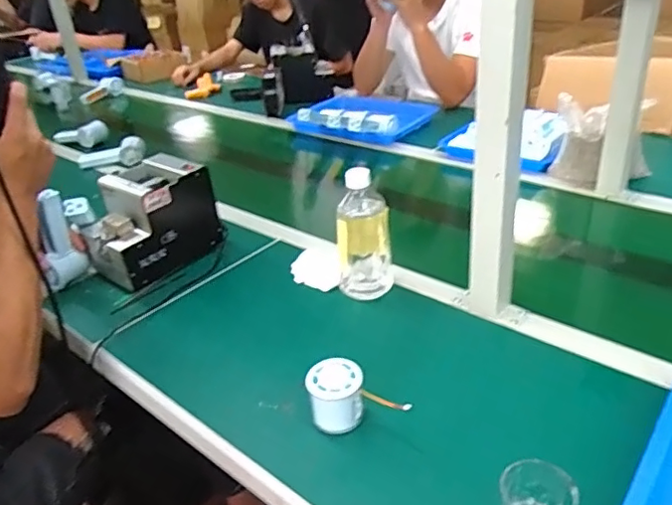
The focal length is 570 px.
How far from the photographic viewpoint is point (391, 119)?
1332mm

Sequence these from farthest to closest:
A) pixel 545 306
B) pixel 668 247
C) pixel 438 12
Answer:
pixel 438 12, pixel 545 306, pixel 668 247

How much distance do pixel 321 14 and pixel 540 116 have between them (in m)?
1.21

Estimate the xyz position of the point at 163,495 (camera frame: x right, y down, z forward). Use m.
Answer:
(-0.380, 0.535, 1.263)

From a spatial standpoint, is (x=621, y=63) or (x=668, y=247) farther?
(x=668, y=247)

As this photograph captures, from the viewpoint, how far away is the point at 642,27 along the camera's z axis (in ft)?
2.90

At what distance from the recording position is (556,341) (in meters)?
0.70

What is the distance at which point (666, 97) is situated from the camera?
1.25m

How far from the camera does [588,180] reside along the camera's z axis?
1.05 m

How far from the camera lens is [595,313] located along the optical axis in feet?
3.79

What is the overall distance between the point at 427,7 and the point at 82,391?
4.117 ft

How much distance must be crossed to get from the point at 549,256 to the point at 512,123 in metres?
0.61

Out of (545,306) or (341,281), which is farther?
(545,306)

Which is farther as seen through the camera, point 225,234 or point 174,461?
point 174,461

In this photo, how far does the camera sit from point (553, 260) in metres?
1.16

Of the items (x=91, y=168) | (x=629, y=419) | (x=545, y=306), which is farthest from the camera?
(x=91, y=168)

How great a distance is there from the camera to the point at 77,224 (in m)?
0.91

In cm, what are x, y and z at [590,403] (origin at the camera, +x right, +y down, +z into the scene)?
(28.3, 16.7, 63.6)

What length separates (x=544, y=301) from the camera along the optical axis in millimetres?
1186

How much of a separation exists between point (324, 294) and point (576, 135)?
0.55 m

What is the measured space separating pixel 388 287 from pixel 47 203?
1.684 feet

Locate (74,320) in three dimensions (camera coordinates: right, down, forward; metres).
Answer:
(-0.388, 0.101, 0.849)

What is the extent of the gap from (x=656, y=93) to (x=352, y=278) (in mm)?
889
